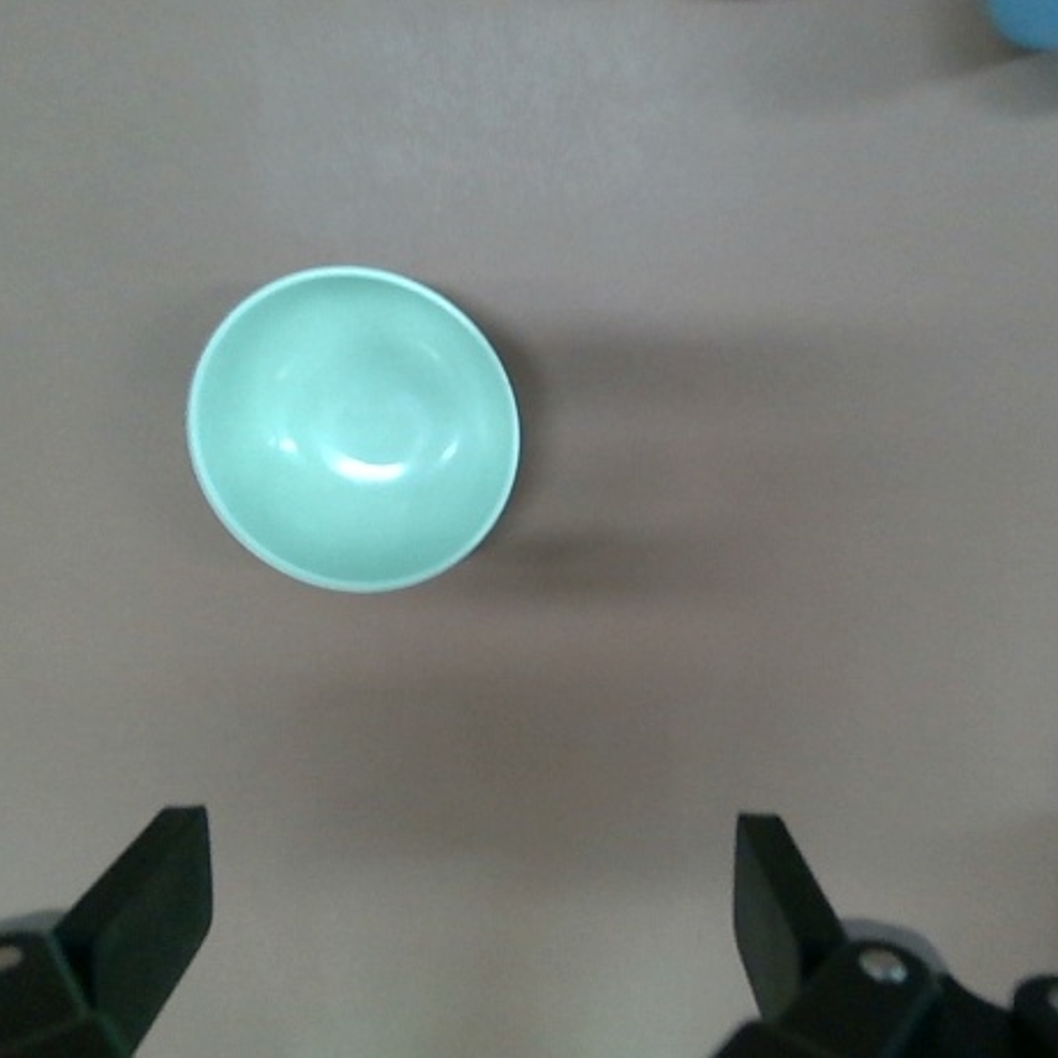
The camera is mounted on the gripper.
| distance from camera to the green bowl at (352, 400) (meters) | 0.405 |
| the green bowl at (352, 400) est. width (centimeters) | 13.7 |
